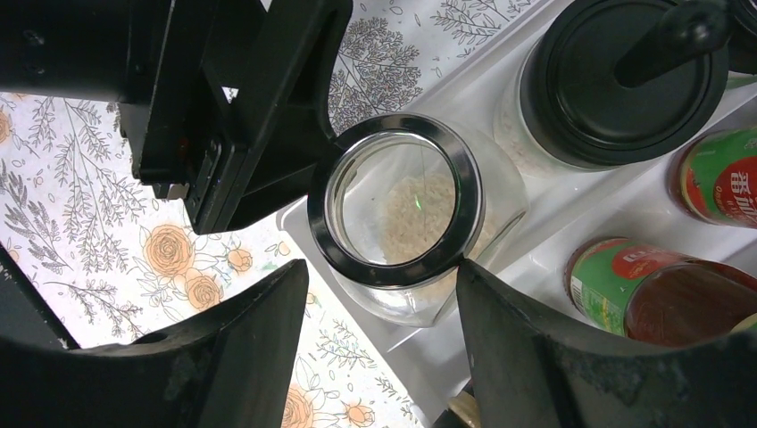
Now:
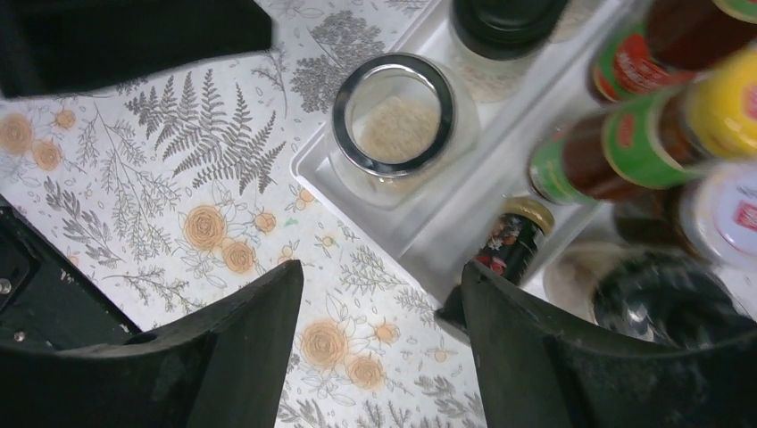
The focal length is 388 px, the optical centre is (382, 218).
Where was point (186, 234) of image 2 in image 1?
[146, 253]
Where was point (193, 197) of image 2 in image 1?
[159, 212]
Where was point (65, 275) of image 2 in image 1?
[3, 269]
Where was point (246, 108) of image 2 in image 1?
hidden
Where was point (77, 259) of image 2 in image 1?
[17, 255]
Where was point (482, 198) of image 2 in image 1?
hidden
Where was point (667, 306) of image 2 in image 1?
out of view
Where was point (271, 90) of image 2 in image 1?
hidden
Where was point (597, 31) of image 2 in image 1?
hidden
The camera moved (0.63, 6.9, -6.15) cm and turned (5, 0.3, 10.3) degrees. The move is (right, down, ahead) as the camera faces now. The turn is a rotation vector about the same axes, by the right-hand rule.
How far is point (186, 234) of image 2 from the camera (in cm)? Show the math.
Same point in image 1: (146, 253)
Lens distortion: small
With the camera's turn undone = (146, 253) rotated by (-5, -0.3, -10.3) degrees = (153, 330)
Disparity in y = 330 - 234 = 96 px
Pixels from centre = 330 - 218 = 112 px
Depth = (focal length * move down - pixels from centre * move ahead) / disparity = (388 * 6.9 - 112 * (-6.15)) / 96 = (2677.2 - (-688.8)) / 96 = 3366 / 96 = 35.1 cm
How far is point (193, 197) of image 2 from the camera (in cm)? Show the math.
Same point in image 1: (159, 212)
Lens distortion: small
With the camera's turn undone = (159, 212) rotated by (-5, -0.3, -10.3) degrees = (160, 286)
Disparity in y = 286 - 197 = 89 px
Pixels from centre = 286 - 218 = 68 px
Depth = (focal length * move down - pixels from centre * move ahead) / disparity = (388 * 6.9 - 68 * (-6.15)) / 89 = (2677.2 - (-418.2)) / 89 = 3095.4 / 89 = 34.8 cm
